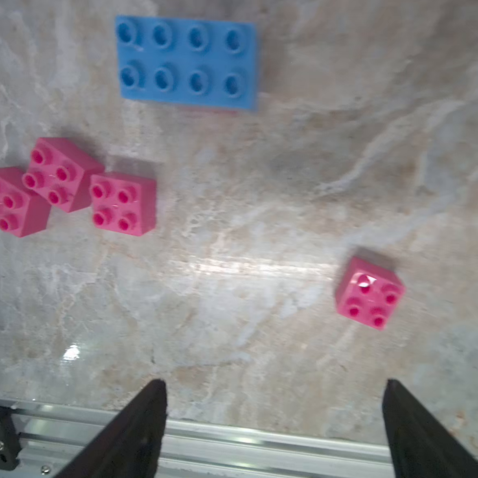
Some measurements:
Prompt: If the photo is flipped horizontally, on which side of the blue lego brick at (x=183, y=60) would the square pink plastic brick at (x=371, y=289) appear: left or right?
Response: Left

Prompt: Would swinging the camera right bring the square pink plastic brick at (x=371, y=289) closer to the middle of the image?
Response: Yes

